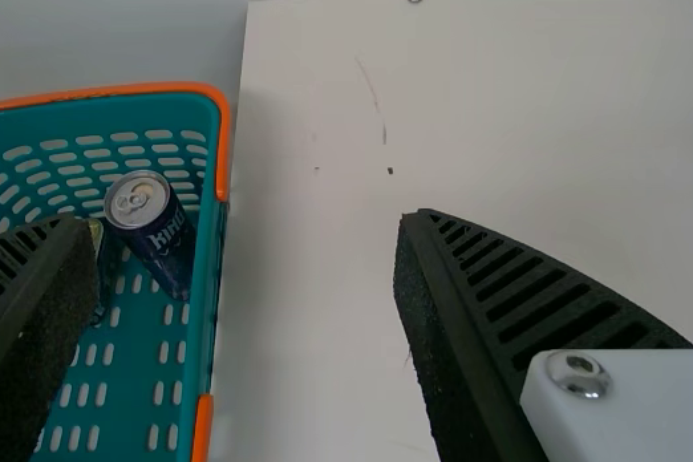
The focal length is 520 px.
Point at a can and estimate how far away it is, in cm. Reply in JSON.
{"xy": [145, 214], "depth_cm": 40.3}
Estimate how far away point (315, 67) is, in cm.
48.1
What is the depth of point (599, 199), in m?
0.371
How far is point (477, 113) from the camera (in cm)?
42.7
